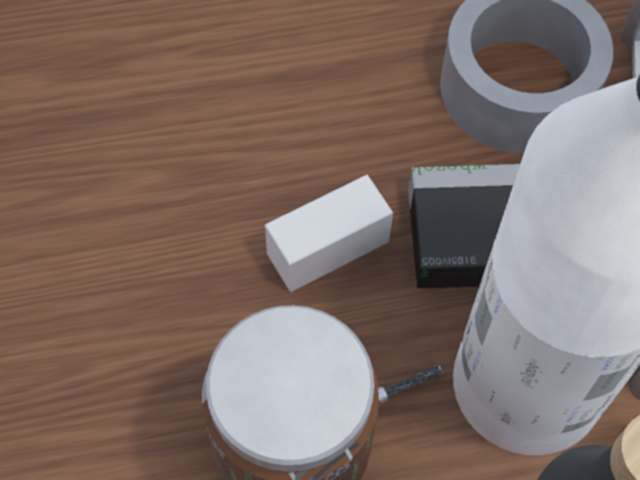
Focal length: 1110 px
What's the depth to the bolt at (408, 383) in centimeters?
Answer:
about 64.0 cm
which is deeper the surface at (548, 15) or the surface at (270, 324)
Answer:
the surface at (548, 15)
I'd like to know the distance between the surface at (270, 324) and the bolt at (408, 383). (Unit: centimeters)
Answer:
about 12.2 cm
Camera distance of the jar at (290, 398) in centimeters?
Answer:
about 53.7 cm
Now find how far the surface at (548, 15) is from the jar at (290, 398). (Unit: centimeters)
Answer:
about 33.7 cm
Tell me how far into the scene the box at (328, 232) sits, measured from the camera. (Unit: centimeters)
Answer:
about 64.7 cm
